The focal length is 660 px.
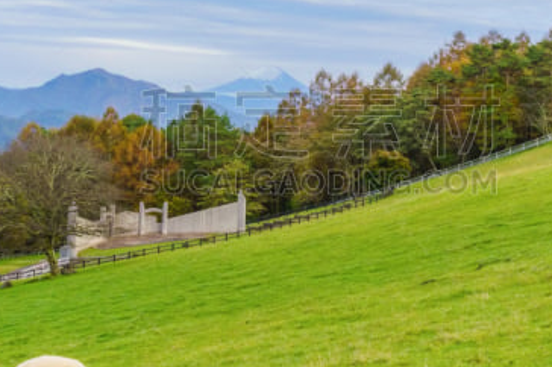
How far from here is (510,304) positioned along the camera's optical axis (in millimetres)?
17214

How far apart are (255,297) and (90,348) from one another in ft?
23.3

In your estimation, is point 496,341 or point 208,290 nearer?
point 496,341

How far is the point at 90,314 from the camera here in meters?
33.0

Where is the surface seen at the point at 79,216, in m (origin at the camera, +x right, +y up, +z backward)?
(-17.29, -2.82, -60.00)

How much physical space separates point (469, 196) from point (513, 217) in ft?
41.6

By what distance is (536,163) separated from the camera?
195 ft

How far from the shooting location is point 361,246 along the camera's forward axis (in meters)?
35.5

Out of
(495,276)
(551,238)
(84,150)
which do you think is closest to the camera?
(495,276)

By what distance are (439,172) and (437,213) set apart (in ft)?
130

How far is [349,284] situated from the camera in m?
26.7

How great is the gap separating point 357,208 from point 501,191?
2097cm

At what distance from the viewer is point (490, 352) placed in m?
13.0

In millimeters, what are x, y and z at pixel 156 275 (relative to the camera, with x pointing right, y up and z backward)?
(-7469, -5789, -42900)

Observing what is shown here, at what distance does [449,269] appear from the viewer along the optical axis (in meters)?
24.7

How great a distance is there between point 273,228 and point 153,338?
38066 millimetres

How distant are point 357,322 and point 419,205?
29.3 metres

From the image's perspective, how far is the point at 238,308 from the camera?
27.2 m

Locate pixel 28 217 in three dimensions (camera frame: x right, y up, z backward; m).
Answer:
(-19.64, -2.65, -54.18)

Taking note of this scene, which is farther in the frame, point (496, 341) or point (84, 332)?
point (84, 332)

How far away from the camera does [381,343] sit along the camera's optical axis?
1609cm

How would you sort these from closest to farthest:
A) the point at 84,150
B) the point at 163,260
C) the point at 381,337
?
1. the point at 381,337
2. the point at 163,260
3. the point at 84,150

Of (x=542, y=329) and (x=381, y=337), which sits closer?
(x=542, y=329)
